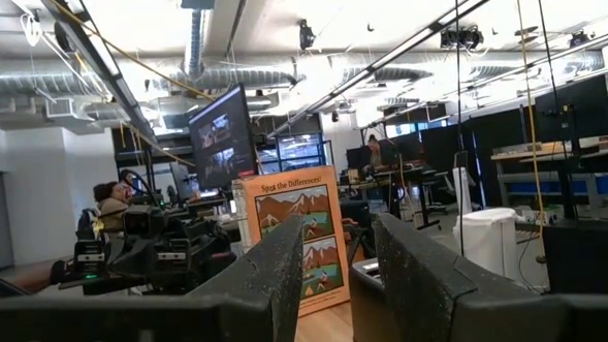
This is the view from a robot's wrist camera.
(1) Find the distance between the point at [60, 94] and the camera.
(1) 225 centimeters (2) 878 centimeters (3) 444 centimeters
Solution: 3
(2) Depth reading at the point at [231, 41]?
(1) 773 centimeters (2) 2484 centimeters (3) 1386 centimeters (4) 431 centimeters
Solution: 4
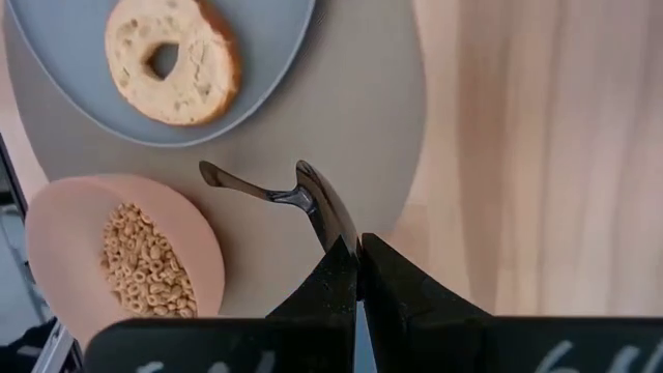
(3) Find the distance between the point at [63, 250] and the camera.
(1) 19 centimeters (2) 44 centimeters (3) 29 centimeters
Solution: 3
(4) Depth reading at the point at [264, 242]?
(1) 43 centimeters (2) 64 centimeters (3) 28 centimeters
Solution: 3
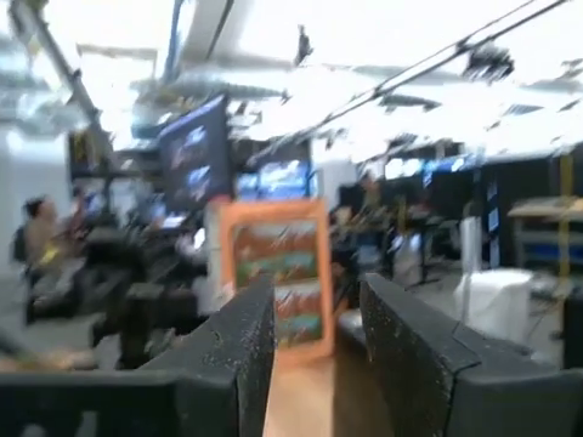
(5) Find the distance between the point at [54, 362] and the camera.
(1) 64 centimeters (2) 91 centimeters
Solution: 1
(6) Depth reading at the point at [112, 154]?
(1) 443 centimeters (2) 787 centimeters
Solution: 1
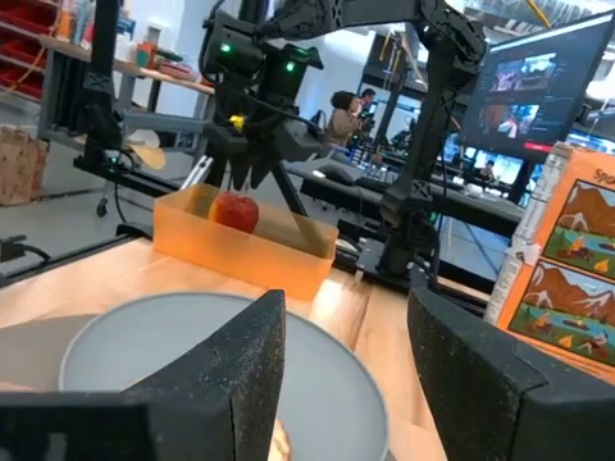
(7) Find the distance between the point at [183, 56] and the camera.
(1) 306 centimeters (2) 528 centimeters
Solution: 1
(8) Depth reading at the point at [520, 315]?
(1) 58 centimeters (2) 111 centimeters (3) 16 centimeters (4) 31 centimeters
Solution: 1
